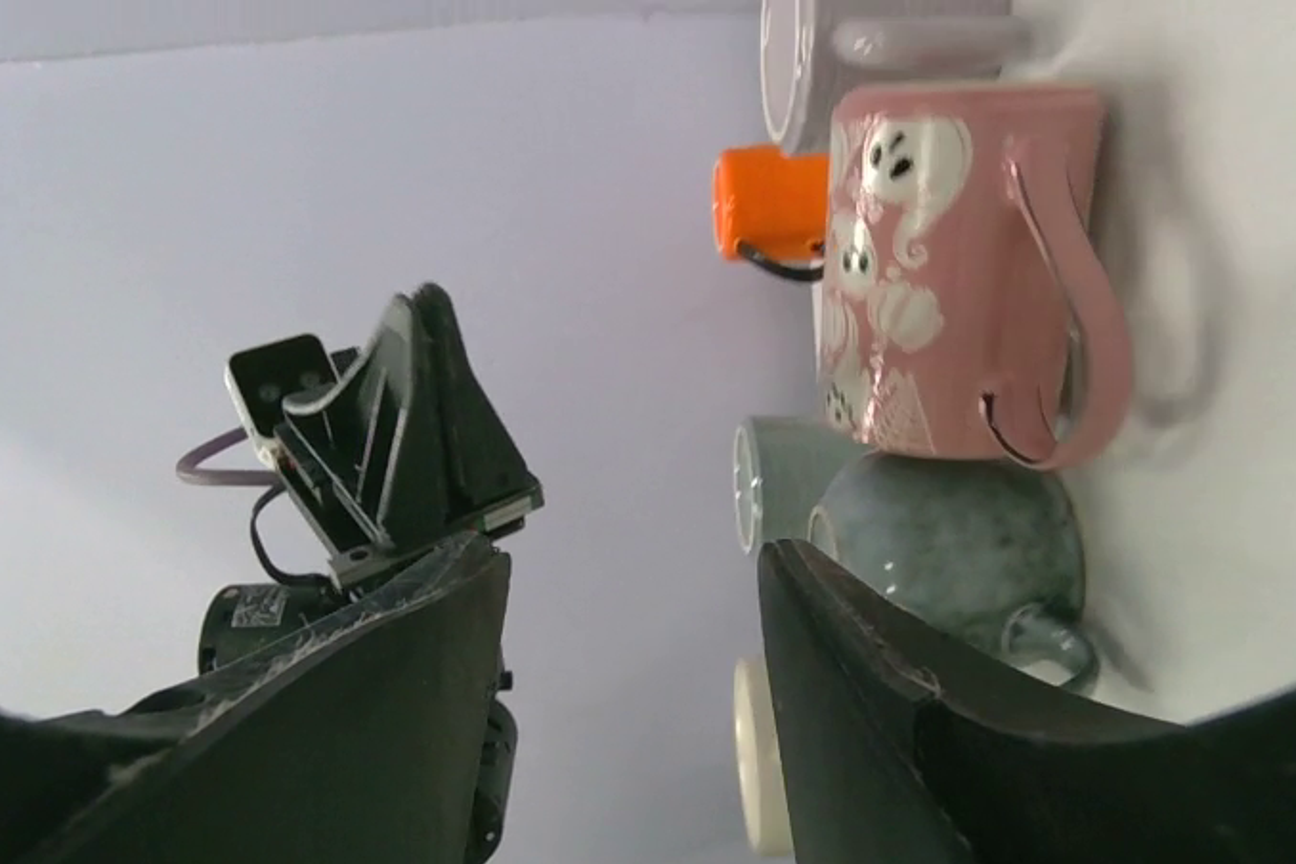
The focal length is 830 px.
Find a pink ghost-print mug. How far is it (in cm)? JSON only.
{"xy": [968, 285], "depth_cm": 25.3}
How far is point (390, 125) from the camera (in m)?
0.77
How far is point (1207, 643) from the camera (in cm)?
23.5
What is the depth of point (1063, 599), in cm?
29.5
